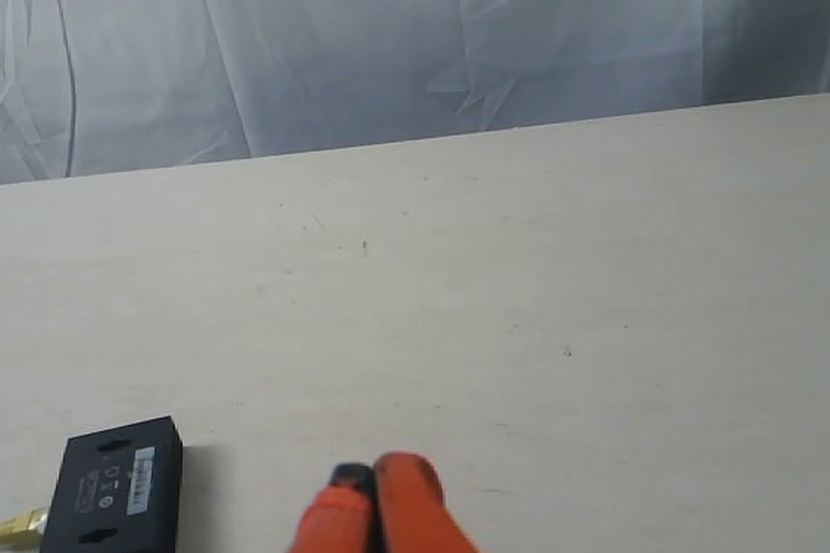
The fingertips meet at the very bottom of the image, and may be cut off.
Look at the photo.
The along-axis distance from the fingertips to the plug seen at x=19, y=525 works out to 0.193 m.
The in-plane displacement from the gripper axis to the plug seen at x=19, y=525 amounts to 0.165 m left and 0.138 m down.
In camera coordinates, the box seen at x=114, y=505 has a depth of 0.331 m.
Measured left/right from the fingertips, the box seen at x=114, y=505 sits 0.116 m left.
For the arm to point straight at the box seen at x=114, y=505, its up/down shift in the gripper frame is 0.120 m down.
